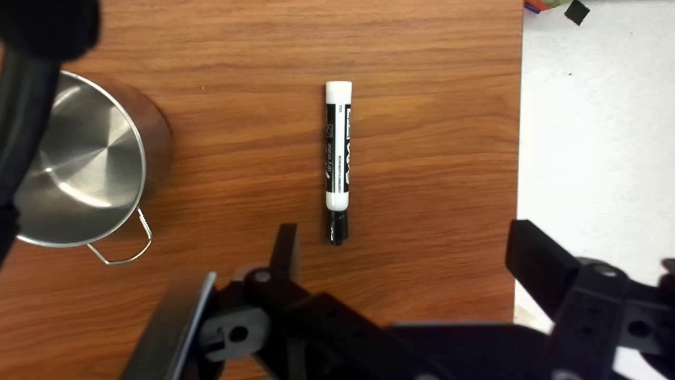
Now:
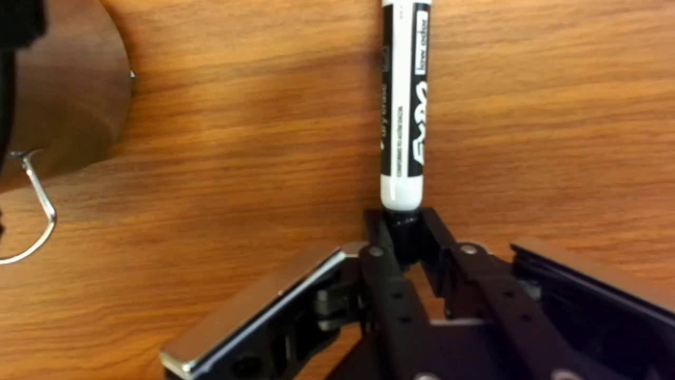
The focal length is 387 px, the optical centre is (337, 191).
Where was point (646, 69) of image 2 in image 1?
[457, 150]
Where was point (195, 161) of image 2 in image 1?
[208, 199]
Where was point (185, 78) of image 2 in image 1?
[204, 151]
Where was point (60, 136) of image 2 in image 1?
[147, 191]
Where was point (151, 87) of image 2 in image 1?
[182, 156]
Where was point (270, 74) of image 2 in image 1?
[256, 149]
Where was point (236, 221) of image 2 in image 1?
[232, 236]
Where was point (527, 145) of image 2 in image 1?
[400, 189]
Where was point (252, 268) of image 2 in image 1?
[241, 265]
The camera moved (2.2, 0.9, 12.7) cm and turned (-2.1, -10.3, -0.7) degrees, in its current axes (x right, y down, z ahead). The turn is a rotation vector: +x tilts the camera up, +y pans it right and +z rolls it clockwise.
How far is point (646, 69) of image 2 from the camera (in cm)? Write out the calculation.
In image 1: (457, 150)
Lens distortion: small
With the camera's turn undone = (457, 150) rotated by (2.1, 10.3, 0.7) degrees = (540, 134)
Disparity in x = 540 - 646 = -106 px
Pixels from centre = 540 - 337 = 203 px
Depth = (focal length * move right - pixels from centre * move ahead) / disparity = (387 * 2.2 - 203 * 12.7) / (-106) = (851.4 - 2578.1) / (-106) = -1726.7 / (-106) = 16.3 cm
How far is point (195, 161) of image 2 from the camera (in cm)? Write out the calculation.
In image 1: (208, 199)
Lens distortion: small
With the camera's turn undone = (208, 199) rotated by (2.1, 10.3, 0.7) degrees = (282, 184)
Disparity in x = 282 - 195 = 87 px
Pixels from centre = 282 - 337 = -55 px
Depth = (focal length * move right - pixels from centre * move ahead) / disparity = (387 * 2.2 - (-55) * 12.7) / 87 = (851.4 - (-698.5)) / 87 = 1549.9 / 87 = 17.8 cm
